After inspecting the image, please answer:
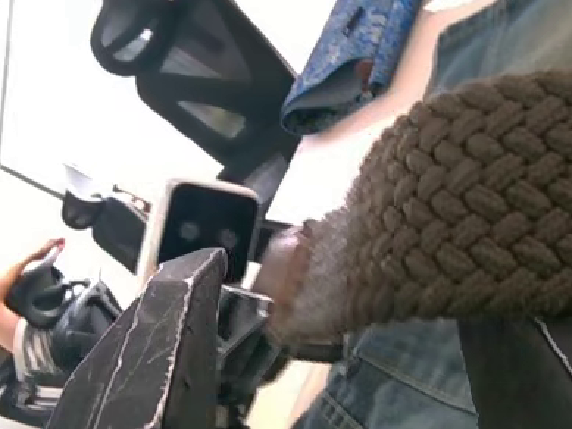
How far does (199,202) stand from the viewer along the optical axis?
0.246 m

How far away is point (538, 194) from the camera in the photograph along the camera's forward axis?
0.070 meters

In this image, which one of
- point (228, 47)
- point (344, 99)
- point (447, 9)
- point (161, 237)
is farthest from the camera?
point (228, 47)

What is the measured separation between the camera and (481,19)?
0.435 metres

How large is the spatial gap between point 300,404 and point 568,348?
1.165 ft

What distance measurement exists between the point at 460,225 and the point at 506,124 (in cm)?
1.5

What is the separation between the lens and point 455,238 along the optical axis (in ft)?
0.235

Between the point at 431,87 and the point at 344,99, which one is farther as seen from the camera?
the point at 344,99

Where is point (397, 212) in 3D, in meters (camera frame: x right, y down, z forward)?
(0.015, 0.000, 0.076)

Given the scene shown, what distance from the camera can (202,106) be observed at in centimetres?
132.9

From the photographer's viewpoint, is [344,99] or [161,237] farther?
[344,99]

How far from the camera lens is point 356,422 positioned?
30.7 cm

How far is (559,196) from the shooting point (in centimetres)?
7.0

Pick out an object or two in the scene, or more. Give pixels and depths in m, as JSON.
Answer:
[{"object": "braided belt", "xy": [563, 191], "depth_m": 0.070}]

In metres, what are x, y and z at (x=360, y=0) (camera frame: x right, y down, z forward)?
(0.088, -0.250, 0.668)

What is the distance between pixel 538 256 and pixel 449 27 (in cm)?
43.1

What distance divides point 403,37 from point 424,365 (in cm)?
39.0

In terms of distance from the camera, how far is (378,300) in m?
0.076
